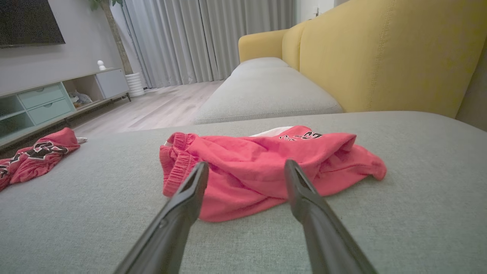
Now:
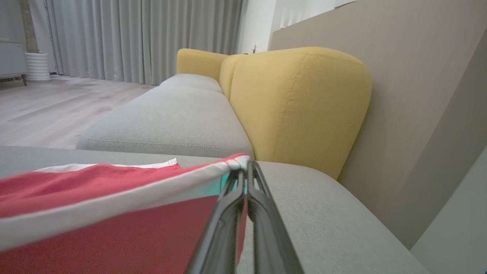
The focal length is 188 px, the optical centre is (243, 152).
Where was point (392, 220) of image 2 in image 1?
out of view
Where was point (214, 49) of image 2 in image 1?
[272, 29]
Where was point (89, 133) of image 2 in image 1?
[199, 115]
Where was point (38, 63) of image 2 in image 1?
[134, 81]
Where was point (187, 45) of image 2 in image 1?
[245, 34]
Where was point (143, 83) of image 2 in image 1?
[212, 80]
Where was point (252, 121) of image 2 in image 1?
[335, 81]
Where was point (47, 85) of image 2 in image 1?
[144, 97]
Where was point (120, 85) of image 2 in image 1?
[195, 86]
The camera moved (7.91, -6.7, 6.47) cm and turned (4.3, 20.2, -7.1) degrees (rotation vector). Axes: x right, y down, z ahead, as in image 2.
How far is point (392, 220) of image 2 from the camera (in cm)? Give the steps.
In image 1: out of view, so can't triangulate
Estimated depth ≈ 56.1 cm
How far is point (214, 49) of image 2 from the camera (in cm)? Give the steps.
In image 1: (272, 29)
Lens distortion: small
Without the rotation = (272, 29) rotated by (-4.3, -20.2, 7.1) degrees = (219, 49)
Parallax in x = 219 − 214 = 5 px, too small to triangulate
Estimated depth ≈ 334.4 cm
